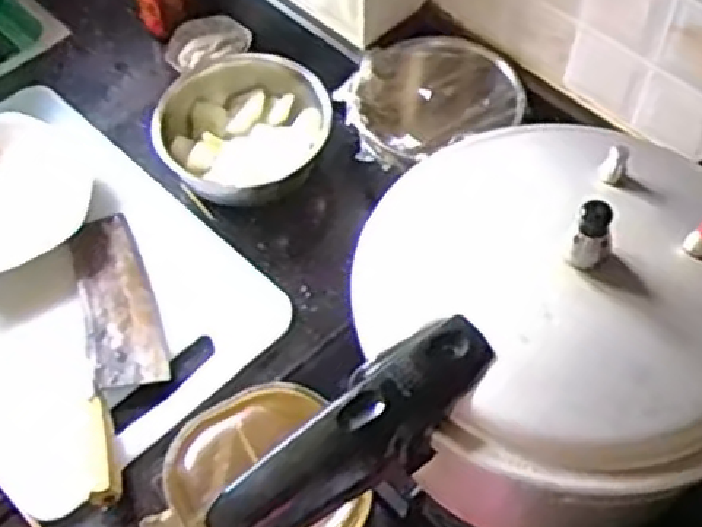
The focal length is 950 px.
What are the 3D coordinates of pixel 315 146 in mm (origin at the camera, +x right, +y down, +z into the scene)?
(-34, -113, 918)

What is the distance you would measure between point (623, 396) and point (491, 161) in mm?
185

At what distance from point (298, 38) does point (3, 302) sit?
513mm

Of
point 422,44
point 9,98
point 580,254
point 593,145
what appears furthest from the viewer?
point 9,98

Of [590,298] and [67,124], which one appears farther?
[67,124]

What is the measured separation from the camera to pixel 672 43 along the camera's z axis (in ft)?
2.564

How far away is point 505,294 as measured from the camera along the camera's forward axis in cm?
57.8

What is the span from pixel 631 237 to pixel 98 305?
1.622ft

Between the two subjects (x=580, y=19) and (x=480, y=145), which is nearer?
(x=480, y=145)

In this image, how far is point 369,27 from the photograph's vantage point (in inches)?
36.55

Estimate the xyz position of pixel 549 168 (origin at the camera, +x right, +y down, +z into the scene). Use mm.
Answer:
(130, -62, 634)

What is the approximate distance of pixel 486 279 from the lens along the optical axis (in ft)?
1.922

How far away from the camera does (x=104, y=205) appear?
0.919 m

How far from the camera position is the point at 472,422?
549 mm

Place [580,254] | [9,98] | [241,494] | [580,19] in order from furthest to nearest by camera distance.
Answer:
[9,98], [580,19], [580,254], [241,494]

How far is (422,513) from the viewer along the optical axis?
75.2cm

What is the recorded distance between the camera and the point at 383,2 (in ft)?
2.998

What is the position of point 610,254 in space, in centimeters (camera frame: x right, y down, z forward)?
(15.3, -0.5, 57.3)

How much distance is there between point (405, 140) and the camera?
0.882 meters

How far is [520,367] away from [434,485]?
0.136m

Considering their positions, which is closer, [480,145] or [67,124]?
[480,145]

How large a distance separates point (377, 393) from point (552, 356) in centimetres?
10.3

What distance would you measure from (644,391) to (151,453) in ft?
1.430
